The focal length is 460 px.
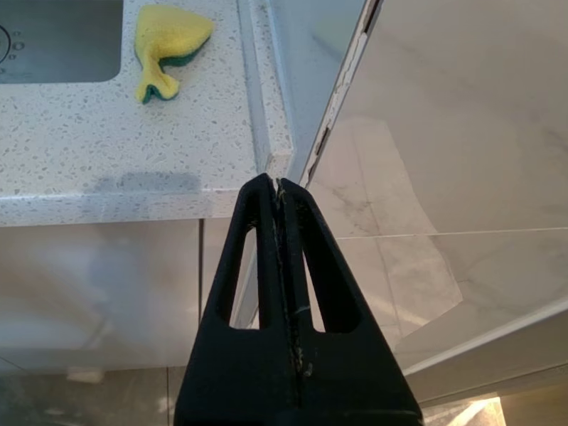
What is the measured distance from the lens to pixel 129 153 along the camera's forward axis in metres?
0.303

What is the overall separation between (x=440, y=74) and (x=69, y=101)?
0.250 metres

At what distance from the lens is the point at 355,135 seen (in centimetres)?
23.7

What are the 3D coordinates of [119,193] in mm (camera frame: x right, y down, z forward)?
(-108, -13, 288)

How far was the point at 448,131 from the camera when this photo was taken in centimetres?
24.0

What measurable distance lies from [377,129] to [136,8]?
0.256 meters

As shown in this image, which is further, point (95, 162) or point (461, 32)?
point (95, 162)

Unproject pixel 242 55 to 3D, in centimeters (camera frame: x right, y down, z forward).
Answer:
(-3.4, -12.6, 36.5)

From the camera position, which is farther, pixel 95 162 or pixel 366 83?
pixel 95 162

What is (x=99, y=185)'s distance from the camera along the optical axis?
288 mm

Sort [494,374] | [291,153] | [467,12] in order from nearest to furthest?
[467,12], [291,153], [494,374]

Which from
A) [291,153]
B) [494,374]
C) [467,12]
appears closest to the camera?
[467,12]

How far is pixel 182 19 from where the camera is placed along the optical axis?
347 millimetres

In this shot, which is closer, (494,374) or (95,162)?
(95,162)

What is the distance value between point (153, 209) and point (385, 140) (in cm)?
15.4

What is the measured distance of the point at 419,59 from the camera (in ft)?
0.631

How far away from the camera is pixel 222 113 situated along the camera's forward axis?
0.333 metres

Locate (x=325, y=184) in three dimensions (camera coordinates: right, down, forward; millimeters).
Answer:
(24, -17, 279)

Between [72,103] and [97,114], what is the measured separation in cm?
2.2

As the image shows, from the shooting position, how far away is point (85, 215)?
0.959 feet

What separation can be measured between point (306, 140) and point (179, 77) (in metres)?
0.141

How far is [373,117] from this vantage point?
0.226m

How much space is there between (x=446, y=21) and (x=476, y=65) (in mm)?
31
